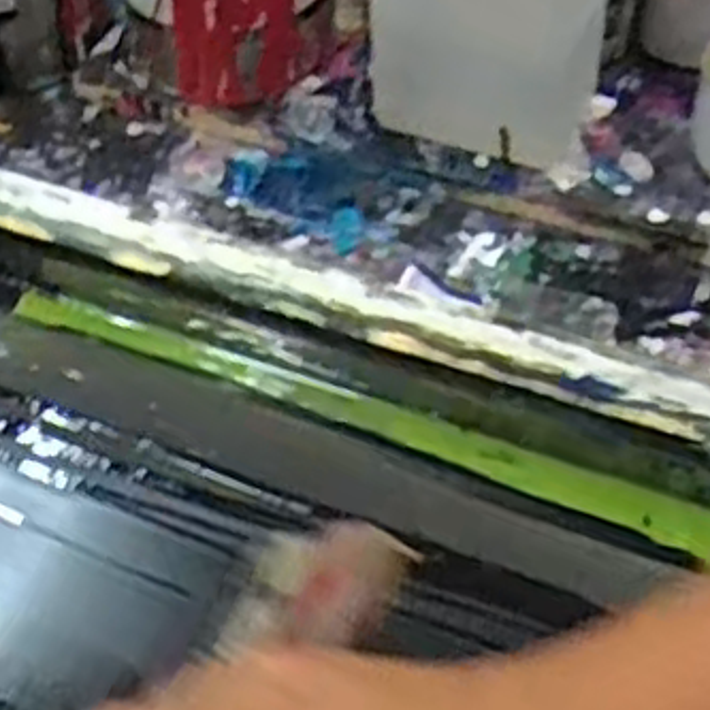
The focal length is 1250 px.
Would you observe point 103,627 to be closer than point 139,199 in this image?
Yes

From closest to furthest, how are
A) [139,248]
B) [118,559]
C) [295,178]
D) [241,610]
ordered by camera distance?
[241,610] < [118,559] < [139,248] < [295,178]

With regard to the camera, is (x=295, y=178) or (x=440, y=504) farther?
(x=295, y=178)

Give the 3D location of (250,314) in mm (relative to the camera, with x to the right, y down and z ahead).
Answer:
(-44, -17, 520)

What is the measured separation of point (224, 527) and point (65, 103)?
28.2 cm

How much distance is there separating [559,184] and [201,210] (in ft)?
0.56

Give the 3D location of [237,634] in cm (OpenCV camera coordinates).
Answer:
(-3.9, 9.3, 42.4)

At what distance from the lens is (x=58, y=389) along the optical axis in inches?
21.04

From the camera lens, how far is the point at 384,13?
565 millimetres

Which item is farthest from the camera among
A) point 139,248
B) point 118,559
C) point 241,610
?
point 139,248

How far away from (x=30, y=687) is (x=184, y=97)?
0.31 meters

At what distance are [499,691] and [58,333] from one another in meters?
0.28

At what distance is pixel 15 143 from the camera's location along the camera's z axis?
0.64 m

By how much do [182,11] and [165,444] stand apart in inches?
8.48

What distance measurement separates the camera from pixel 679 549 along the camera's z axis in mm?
475

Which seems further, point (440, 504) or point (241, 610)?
point (440, 504)

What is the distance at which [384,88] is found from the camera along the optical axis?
1.966ft

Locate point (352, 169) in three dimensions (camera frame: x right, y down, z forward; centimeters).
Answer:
(-0.1, -9.1, 60.8)

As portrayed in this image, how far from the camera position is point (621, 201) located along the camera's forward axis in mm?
581

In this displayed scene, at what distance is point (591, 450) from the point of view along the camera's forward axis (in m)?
0.49

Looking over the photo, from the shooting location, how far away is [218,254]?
53.0 cm

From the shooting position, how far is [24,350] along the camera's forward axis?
0.55m
